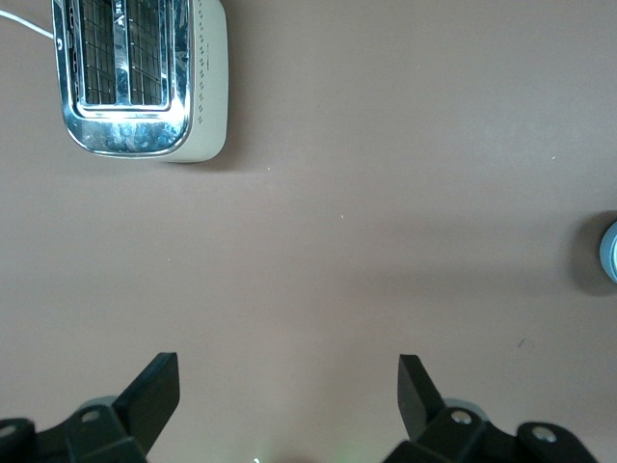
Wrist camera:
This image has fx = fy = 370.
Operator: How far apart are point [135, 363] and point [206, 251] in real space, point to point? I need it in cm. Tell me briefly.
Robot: Straight line: 24.3 centimetres.
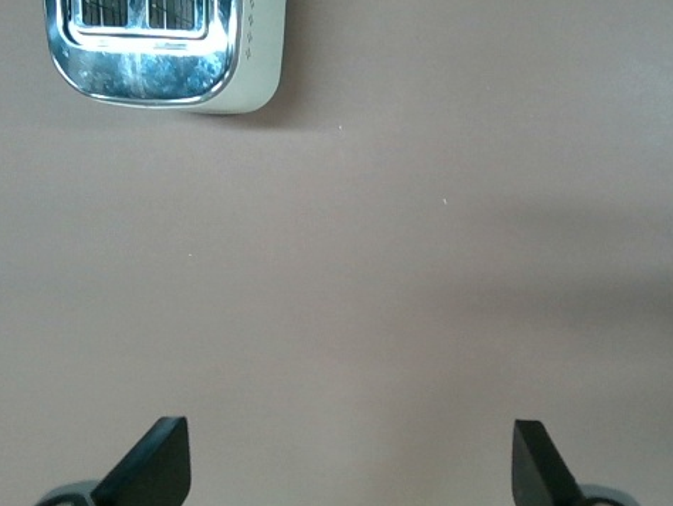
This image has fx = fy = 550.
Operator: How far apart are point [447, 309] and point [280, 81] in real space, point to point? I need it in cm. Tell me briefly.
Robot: Straight line: 31.0 centimetres.
